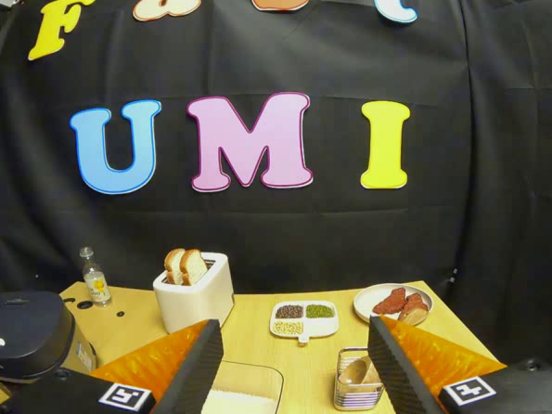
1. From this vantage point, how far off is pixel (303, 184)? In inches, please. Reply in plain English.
Pixel (303, 184) sits about 35.2 inches away.
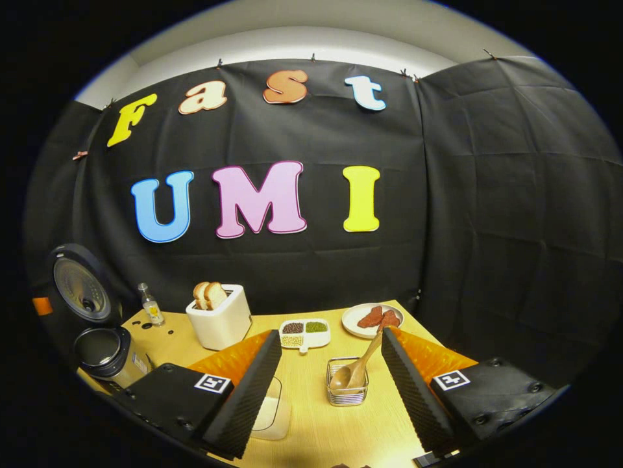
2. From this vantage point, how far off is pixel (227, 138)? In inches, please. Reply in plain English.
Pixel (227, 138) sits about 28.4 inches away.
